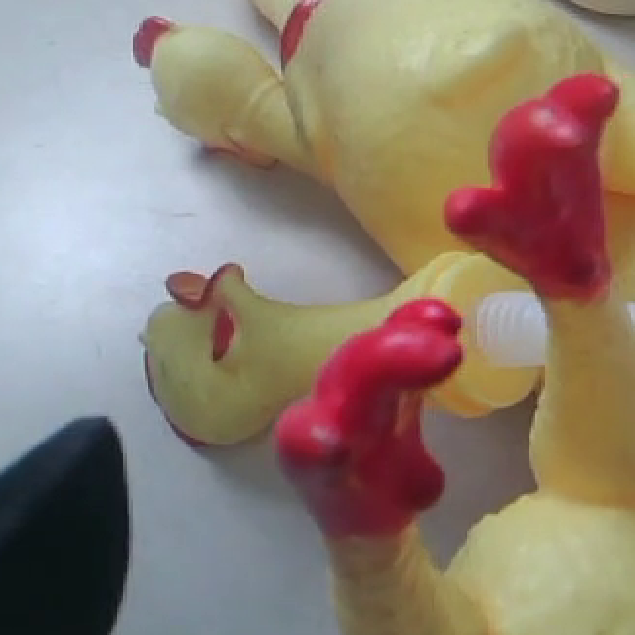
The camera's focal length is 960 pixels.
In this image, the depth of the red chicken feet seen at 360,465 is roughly 10.9 centimetres.
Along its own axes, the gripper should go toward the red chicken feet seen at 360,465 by 0.8 centimetres to the left and 0.9 centimetres up.
